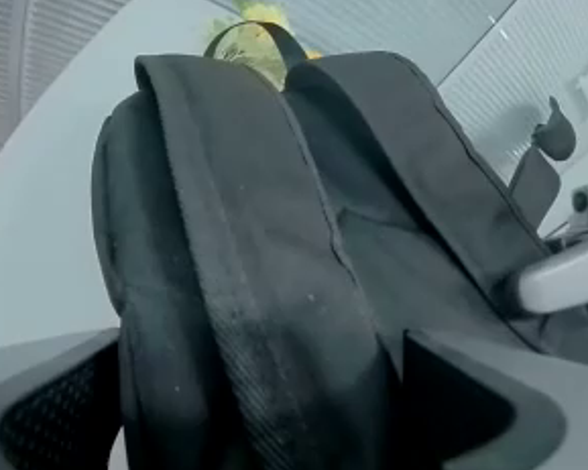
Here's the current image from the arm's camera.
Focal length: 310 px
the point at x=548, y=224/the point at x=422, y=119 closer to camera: the point at x=422, y=119
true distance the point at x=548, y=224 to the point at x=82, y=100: 256.5 cm
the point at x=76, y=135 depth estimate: 18.6 cm
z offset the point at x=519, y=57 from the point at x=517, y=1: 14.9 cm
